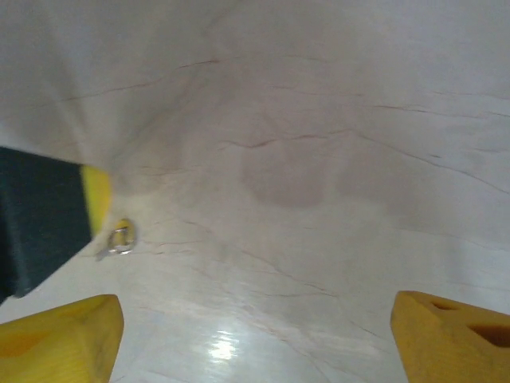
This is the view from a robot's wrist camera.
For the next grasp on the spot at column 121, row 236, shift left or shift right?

left

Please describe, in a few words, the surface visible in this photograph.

A pale, marble-like surface with veins

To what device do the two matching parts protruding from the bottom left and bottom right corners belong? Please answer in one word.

Gripper

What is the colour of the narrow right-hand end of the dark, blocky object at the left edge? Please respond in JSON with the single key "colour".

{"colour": "yellow"}

